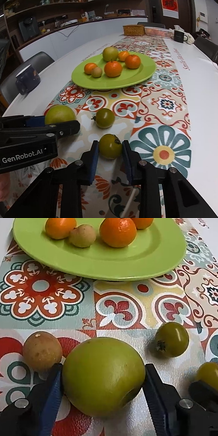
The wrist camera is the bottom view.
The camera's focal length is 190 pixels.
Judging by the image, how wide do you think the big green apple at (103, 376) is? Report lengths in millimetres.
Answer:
For the big green apple at (103, 376), the width is 47mm.
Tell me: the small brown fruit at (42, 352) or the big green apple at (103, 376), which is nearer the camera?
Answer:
Comparing the small brown fruit at (42, 352) and the big green apple at (103, 376), the smaller distance from the camera belongs to the big green apple.
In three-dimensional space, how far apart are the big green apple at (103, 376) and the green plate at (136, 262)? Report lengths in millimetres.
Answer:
The distance from the big green apple at (103, 376) to the green plate at (136, 262) is 128mm.
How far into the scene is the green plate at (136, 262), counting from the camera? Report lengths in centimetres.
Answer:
Relative to the camera, the green plate at (136, 262) sits at a depth of 17.9cm.
